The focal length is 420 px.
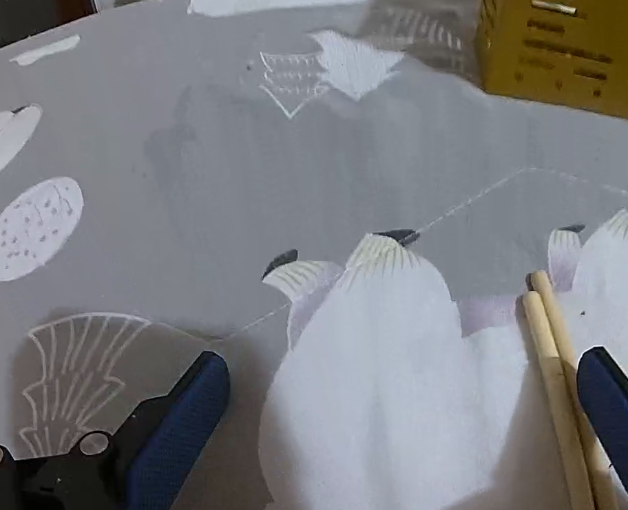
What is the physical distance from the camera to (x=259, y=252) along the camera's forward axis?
145 mm

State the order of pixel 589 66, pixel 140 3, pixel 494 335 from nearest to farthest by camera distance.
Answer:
1. pixel 494 335
2. pixel 589 66
3. pixel 140 3

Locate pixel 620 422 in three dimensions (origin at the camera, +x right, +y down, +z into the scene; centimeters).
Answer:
(6.7, 4.0, 7.3)

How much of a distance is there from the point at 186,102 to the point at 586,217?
0.639 feet

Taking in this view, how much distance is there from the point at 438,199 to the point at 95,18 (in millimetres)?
363

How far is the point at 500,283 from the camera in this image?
12.8cm

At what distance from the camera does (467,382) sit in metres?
0.111

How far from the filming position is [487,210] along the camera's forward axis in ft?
0.482

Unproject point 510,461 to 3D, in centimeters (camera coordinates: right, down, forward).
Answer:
(5.0, 5.6, 9.5)

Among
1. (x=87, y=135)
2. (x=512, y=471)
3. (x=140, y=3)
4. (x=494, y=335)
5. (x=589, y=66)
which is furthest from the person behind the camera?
(x=140, y=3)

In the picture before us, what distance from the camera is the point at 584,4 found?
0.140 meters

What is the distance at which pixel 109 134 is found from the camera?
19.7cm

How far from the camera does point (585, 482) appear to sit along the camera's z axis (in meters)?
0.085

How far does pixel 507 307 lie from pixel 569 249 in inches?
1.45

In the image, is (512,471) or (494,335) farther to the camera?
(494,335)

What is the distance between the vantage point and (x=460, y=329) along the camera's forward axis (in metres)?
0.121

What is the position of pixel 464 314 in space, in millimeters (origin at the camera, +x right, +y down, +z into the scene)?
(46, 19, 124)

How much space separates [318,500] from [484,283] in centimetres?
8.4

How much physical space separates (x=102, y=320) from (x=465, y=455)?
0.122m

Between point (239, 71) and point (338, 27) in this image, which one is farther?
point (338, 27)

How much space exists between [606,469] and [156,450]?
0.113 meters

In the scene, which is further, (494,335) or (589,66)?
(589,66)

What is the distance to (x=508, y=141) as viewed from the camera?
6.64 inches
